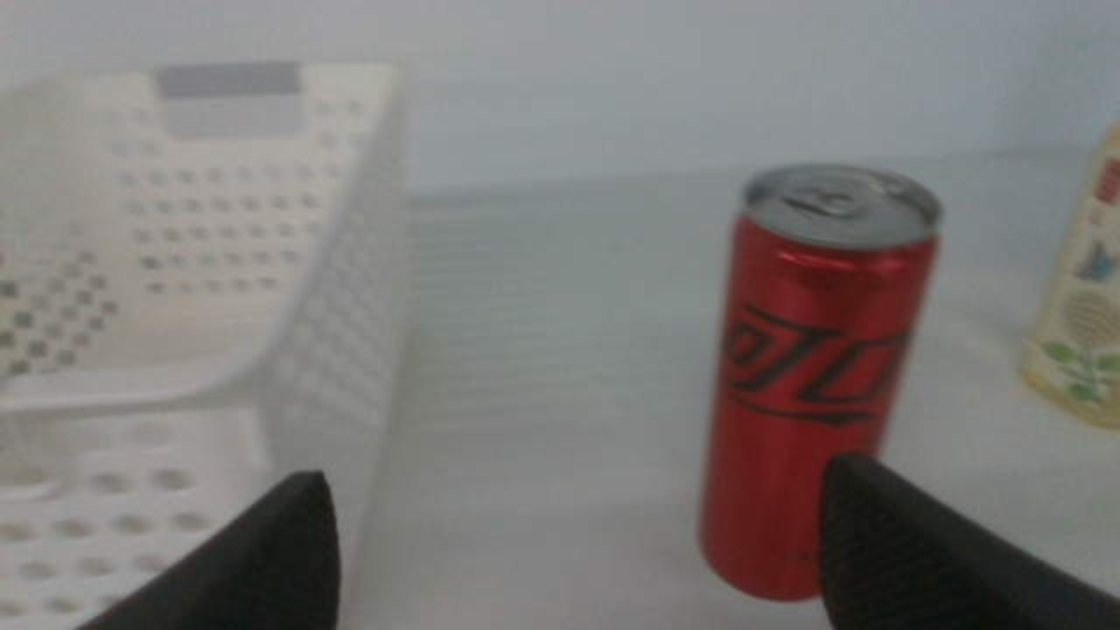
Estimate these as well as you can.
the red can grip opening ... 5.2 cm
